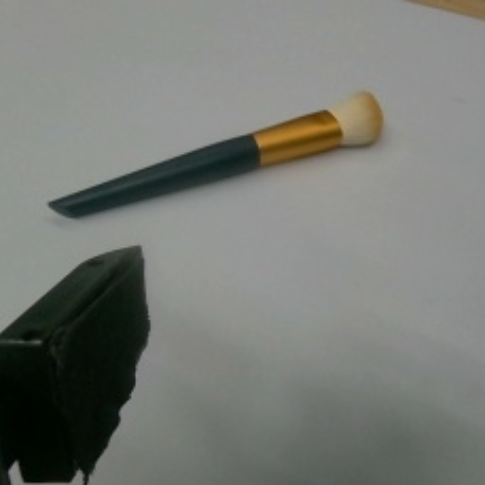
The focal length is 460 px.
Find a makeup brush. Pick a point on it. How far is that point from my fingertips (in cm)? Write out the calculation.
Where the fingertips would meet: at (312, 289), depth: about 11.2 cm
Makeup brush: at (344, 126), depth: about 23.7 cm
Ahead = object depth - fingertip depth = 23.7 - 11.2 = 12.5 cm
Right of the fingertips: about 2.6 cm
Down from the fingertips: about -7.5 cm
Distance = sqrt(ahead^2 + right^2 + down^2) = sqrt(12.5^2 + 2.6^2 + (-7.5)^2) = 14.8 cm
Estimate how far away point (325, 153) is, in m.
0.243
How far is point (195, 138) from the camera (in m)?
0.247
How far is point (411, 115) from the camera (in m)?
0.268
